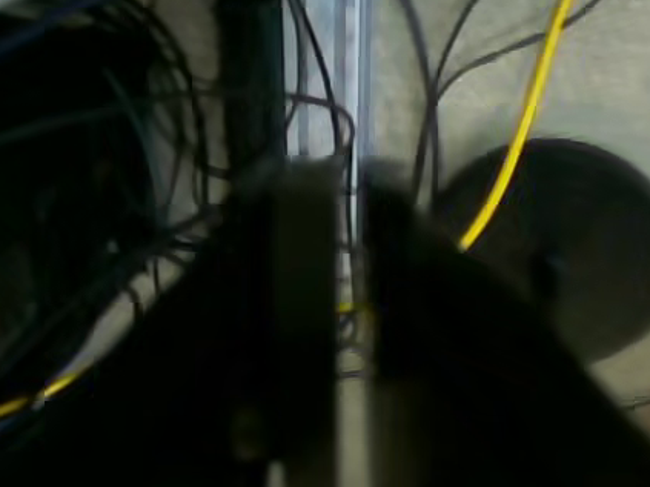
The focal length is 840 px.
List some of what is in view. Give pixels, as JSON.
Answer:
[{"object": "yellow cable", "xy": [566, 3]}]

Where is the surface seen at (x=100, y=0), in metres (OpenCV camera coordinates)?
(-0.186, -0.202, 0.713)

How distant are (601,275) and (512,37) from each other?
0.715 feet

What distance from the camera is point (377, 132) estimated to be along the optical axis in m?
0.71

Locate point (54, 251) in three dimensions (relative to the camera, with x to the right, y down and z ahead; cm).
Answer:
(-21.2, 0.7, 66.9)

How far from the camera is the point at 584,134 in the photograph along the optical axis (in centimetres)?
66.2

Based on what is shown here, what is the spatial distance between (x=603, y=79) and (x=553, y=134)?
0.189ft

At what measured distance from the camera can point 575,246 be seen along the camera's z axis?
0.70 meters

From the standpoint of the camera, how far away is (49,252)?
0.66m

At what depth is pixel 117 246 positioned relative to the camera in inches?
30.22

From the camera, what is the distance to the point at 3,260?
0.61 meters

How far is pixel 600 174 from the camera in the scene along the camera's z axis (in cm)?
66.6

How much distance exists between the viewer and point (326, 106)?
694 millimetres
